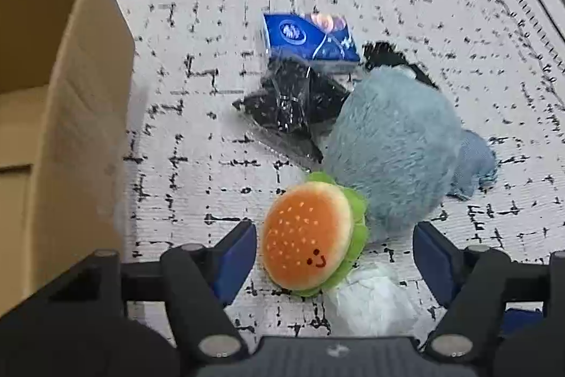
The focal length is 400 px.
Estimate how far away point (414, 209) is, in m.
0.200
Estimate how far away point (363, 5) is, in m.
0.369
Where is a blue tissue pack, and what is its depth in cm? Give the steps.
Pixel: (319, 37)
Edge pixels: (264, 31), (355, 44)
Size in the image = sqrt((355 - 264)^2 + (44 - 31)^2) = 92 px
Actual size ≈ 7.2 cm
Distance from the camera = focal length * actual size / size in the image = 400 * 7.2 / 92 = 31.3 cm
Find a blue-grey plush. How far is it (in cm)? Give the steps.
Pixel: (393, 143)
Edge pixels: (355, 88), (434, 208)
Size in the image = sqrt((434 - 355)^2 + (208 - 88)^2) = 144 px
Actual size ≈ 7.6 cm
Distance from the camera = focal length * actual size / size in the image = 400 * 7.6 / 144 = 21.1 cm
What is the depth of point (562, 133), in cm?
32.1
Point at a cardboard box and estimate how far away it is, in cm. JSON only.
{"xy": [23, 66], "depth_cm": 20.8}
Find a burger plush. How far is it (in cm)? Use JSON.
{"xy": [313, 232], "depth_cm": 18.3}
